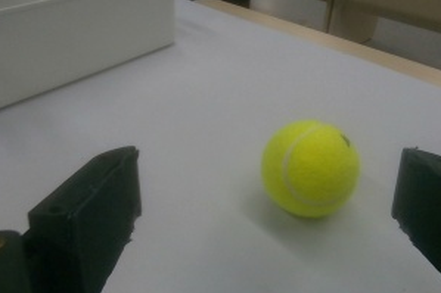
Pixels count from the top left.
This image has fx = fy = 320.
camera-to-ball near (310,168) distance: 7.7 in.
the ball near (310,168) grip opening: 2.5 in.
